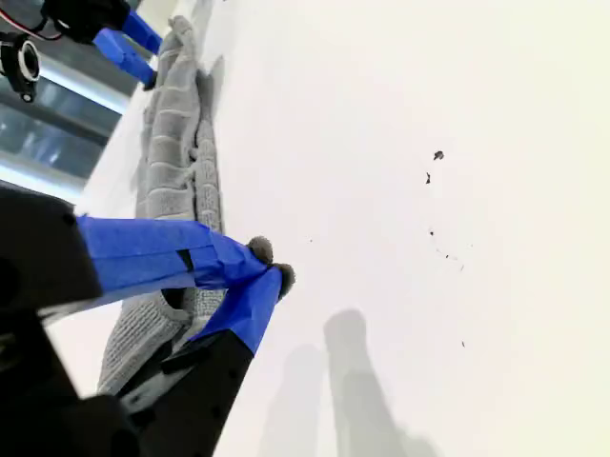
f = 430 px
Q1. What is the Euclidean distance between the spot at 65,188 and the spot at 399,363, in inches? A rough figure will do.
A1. 78in

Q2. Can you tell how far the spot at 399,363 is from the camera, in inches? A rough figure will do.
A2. 5in

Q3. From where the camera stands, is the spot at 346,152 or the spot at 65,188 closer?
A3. The spot at 346,152

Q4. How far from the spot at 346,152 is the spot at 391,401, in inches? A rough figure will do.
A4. 4in

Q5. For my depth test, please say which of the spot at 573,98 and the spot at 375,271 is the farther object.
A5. The spot at 375,271

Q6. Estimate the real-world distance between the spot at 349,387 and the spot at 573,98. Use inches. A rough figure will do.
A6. 4in

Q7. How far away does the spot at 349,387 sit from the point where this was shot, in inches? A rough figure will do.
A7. 6in

